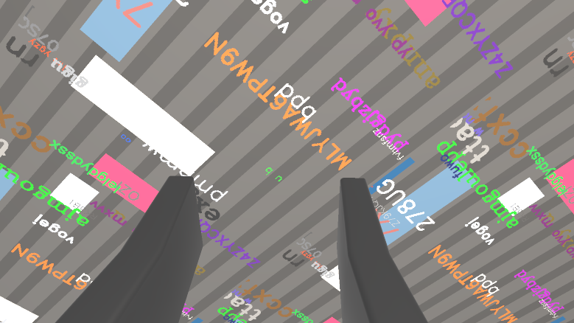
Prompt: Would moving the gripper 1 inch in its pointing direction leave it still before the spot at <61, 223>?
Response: Yes.

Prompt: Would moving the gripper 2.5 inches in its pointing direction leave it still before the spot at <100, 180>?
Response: Yes.

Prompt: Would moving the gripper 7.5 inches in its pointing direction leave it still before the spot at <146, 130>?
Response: No.

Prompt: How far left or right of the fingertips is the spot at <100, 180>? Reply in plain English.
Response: To line the gripper up with the spot at <100, 180>, it needs to move 88 millimeters to the left.

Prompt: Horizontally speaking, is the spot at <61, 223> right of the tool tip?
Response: No.

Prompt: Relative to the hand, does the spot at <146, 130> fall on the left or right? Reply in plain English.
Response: Compared with the jaws, the spot at <146, 130> is off to the left.

